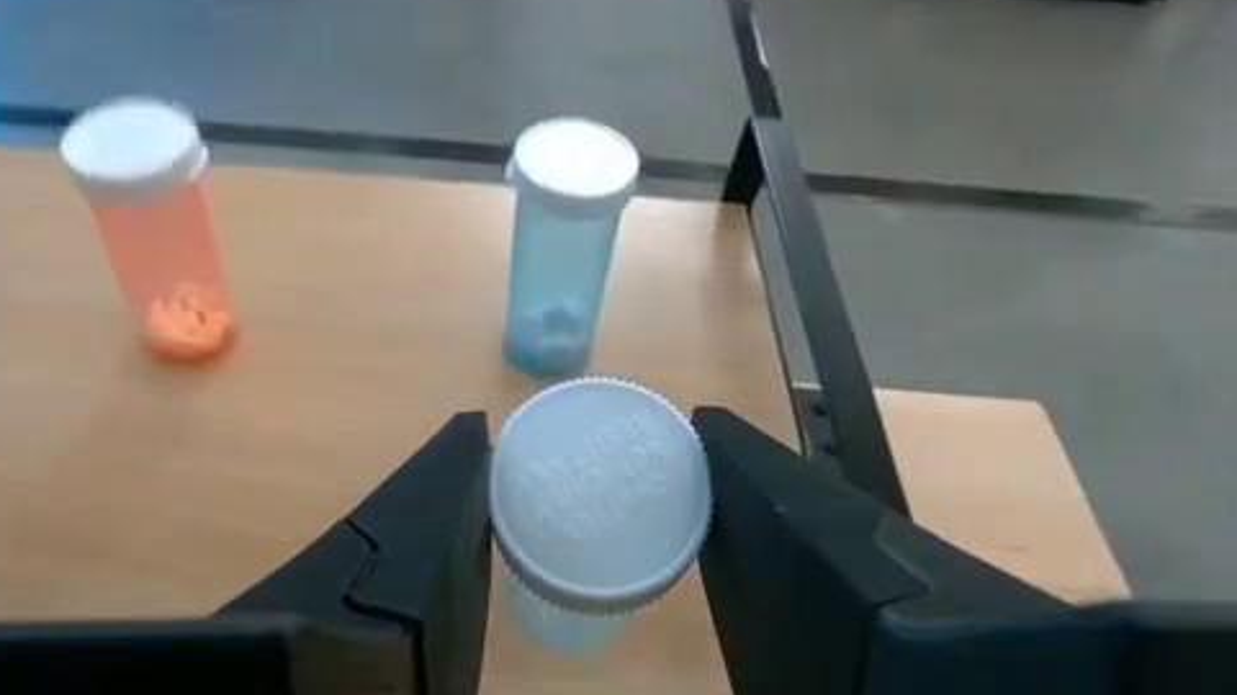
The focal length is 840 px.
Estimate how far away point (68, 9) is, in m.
2.230
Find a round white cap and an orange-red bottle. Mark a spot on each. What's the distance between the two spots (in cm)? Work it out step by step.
Round white cap: pixel (600, 490), depth ≈ 9.7 cm
Orange-red bottle: pixel (132, 148), depth ≈ 16.8 cm
Gap in the image plane ≈ 10.2 cm
Depth gap = 16.8 - 9.7 = 7.1 cm
Total distance = √(gap in the image plane² + depth gap²) = √(10.2² + 7.1²) = 12.4 cm
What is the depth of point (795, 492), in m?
0.080
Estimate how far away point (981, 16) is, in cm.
260.1
